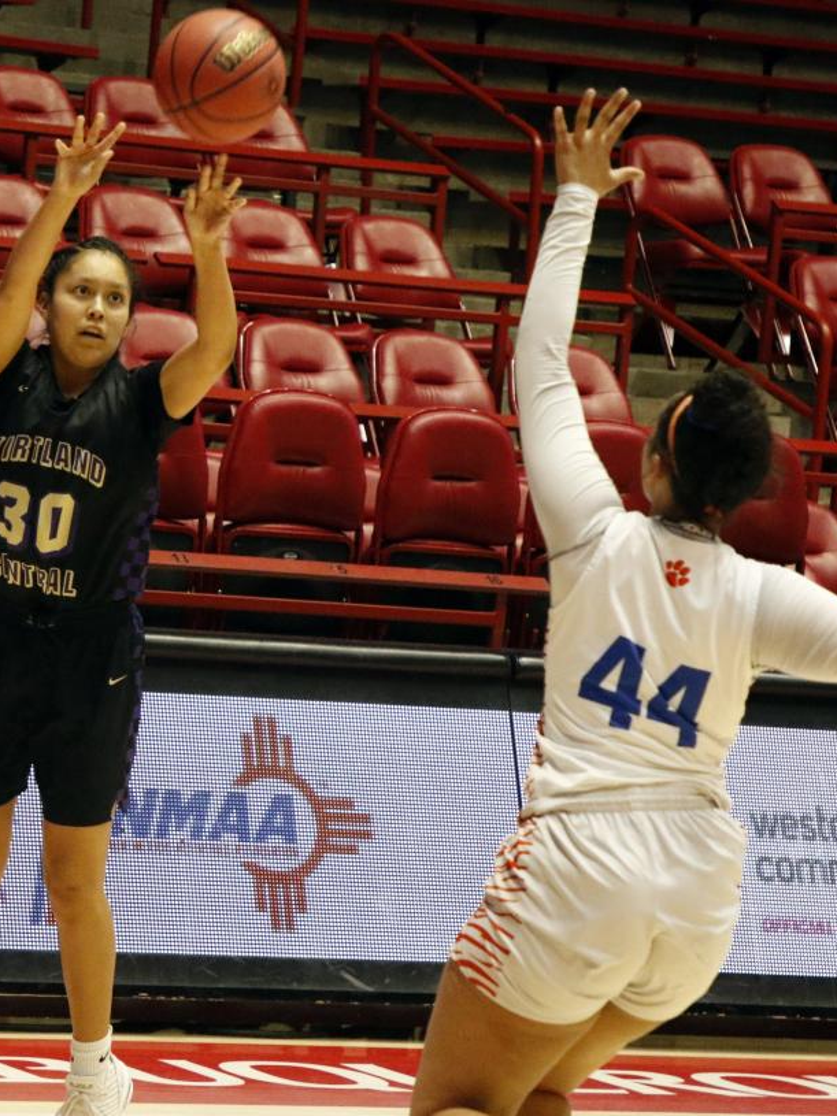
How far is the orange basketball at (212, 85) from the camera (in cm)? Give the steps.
Edge pixels: (221, 8), (221, 146)
Real span ≈ 30.5 cm
Apparent span = 146 − 8 = 138 px
Focal length ≈ 3870 px
Depth = focal length × real span ÷ apparent span = 3870 × 30.5 ÷ 138 = 855.3 cm
